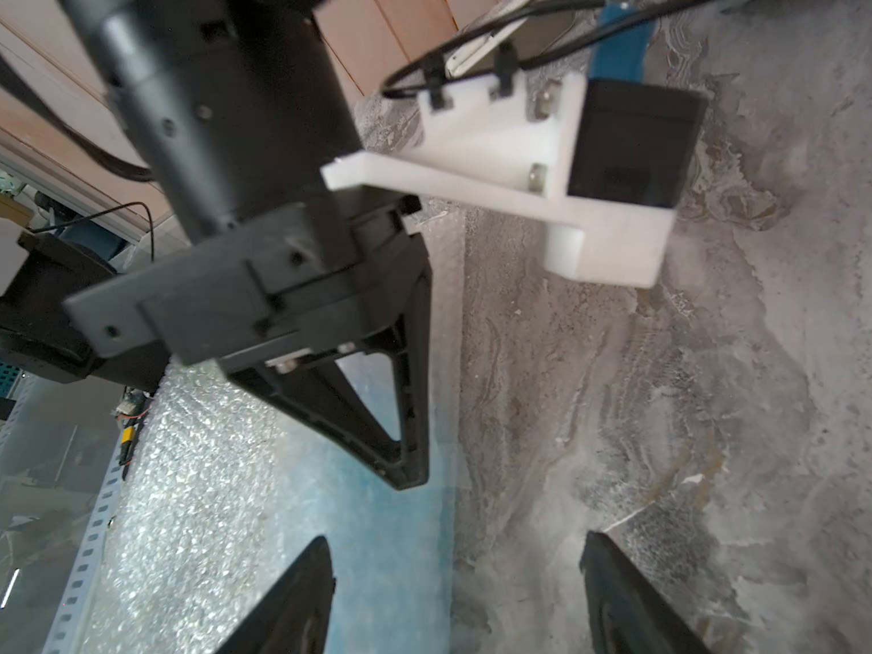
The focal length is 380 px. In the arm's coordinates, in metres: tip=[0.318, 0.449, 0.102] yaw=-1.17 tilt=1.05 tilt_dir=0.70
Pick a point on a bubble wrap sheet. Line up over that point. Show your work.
Bubble wrap sheet: pixel (241, 482)
Where the gripper would land: (557, 564)
Gap right in the picture: about -0.225 m
Gap up in the picture: about 0.048 m
Picture right, in the arm's axes = (cos(yaw), sin(yaw)) = (cos(-1.17), sin(-1.17)) = (0.390, -0.921)
Picture up, in the arm's axes = (-sin(yaw), cos(yaw)) = (0.921, 0.390)
Move = gap right * picture right + gap up * picture up = -0.225 * (0.390, -0.921) + 0.048 * (0.921, 0.390) = (-0.044, 0.226) m
New position = tip + move = (0.318, 0.449) + (-0.044, 0.226) = (0.274, 0.675) m
Distance to move = sqrt((-0.044)^2 + 0.226^2) = 0.230 m
Lined up before the move (within 0.02 m)? 0.230 >= 0.02, so no
